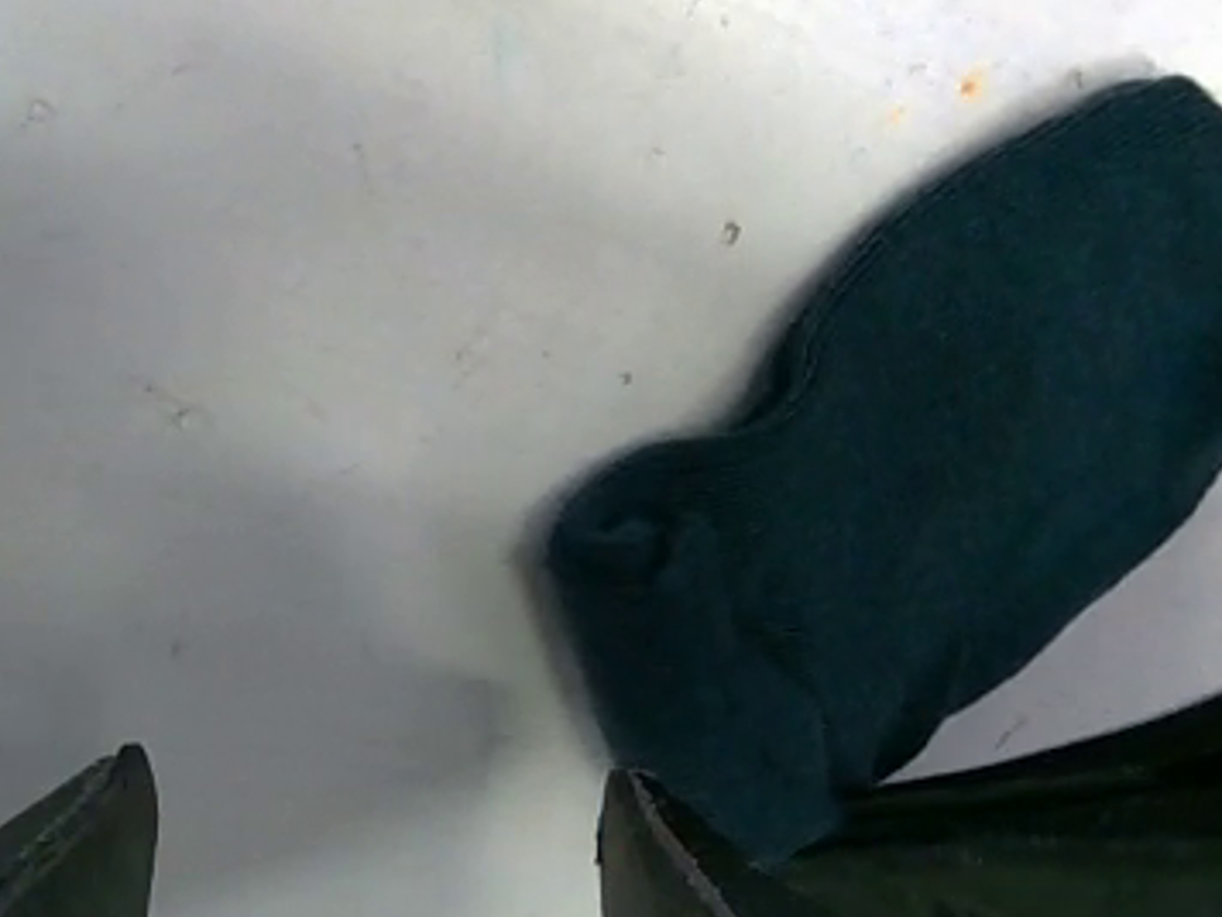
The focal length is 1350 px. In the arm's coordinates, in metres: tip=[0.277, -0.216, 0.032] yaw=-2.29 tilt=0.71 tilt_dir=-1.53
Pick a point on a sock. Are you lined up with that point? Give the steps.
Sock: pixel (1024, 376)
Going straight down, the gripper lands at: (284, 713)
Gap right in the picture ≈ 0.114 m
Gap up in the picture ≈ 0.032 m
Picture right, in the arm's axes = (cos(yaw), sin(yaw)) = (cos(-2.29), sin(-2.29)) = (-0.659, -0.752)
Picture up, in the arm's axes = (-sin(yaw), cos(yaw)) = (0.752, -0.659)
Move = gap right × picture right + gap up × picture up = 0.114 × (-0.659, -0.752) + 0.032 × (0.752, -0.659) = (-0.051, -0.107) m
Goal = tip + move = (0.277, -0.216) + (-0.051, -0.107) = (0.226, -0.323) m
Distance to move = √((-0.051)² + (-0.107)²) = 0.119 m
Lined up (within 0.02 m)? 0.119 ≥ 0.02, so no
